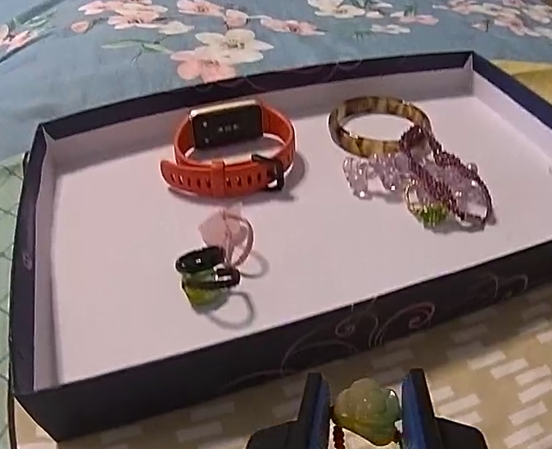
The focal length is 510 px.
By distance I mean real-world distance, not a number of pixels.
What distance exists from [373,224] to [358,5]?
2.341 feet

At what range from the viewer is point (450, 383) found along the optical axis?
17.0cm

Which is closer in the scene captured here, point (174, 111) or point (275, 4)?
point (174, 111)

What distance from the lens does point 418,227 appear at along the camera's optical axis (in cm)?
23.4

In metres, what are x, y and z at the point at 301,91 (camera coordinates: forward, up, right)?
(0.312, 0.084, 0.015)

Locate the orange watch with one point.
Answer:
(233,153)

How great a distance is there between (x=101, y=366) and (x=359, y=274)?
0.374 feet

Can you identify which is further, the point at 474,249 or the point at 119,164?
the point at 119,164

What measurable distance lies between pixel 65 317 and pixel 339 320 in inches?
4.68

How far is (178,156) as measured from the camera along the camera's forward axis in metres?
0.255

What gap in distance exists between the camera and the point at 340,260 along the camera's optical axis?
0.722 feet

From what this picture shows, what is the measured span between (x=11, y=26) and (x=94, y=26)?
24.6 cm

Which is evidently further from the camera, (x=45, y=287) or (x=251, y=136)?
(x=251, y=136)

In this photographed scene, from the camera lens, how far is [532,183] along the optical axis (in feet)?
0.851

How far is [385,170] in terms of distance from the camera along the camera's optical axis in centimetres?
26.1

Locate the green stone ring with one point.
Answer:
(366, 413)

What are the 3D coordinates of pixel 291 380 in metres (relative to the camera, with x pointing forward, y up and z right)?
(0.176, -0.056, 0.005)

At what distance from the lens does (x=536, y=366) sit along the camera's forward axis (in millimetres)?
171

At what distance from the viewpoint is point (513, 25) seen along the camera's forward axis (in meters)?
0.739
